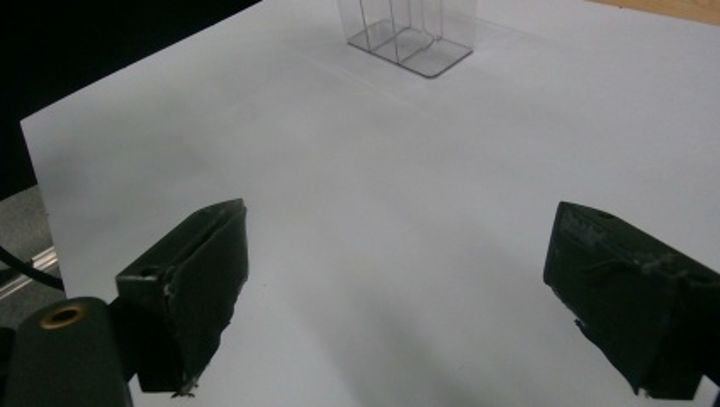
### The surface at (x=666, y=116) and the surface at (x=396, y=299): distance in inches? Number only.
8.7

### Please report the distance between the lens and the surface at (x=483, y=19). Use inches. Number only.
14.6

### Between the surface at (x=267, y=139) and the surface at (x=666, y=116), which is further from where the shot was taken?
surface at (x=267, y=139)

